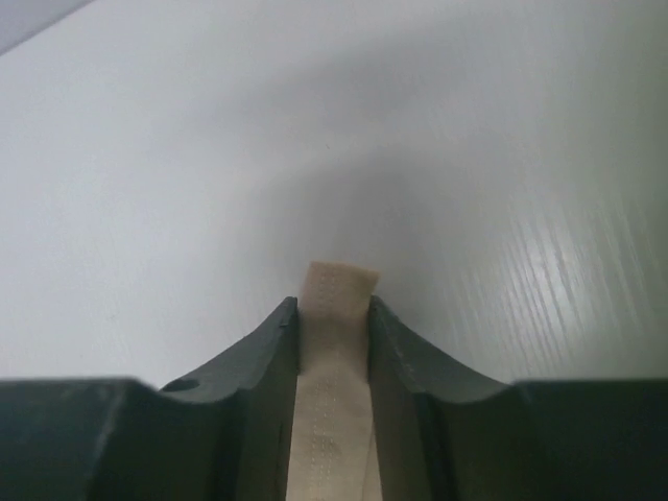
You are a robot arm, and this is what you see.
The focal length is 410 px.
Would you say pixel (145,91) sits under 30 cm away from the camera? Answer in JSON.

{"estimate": true}

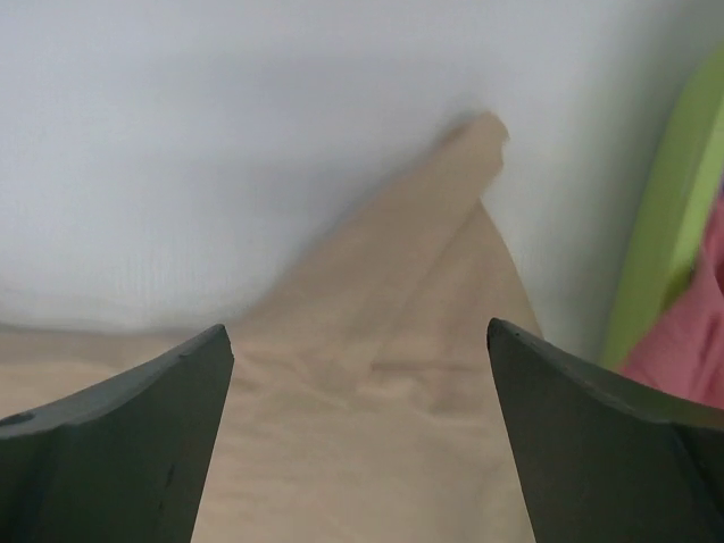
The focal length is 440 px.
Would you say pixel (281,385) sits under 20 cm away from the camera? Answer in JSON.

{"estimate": false}

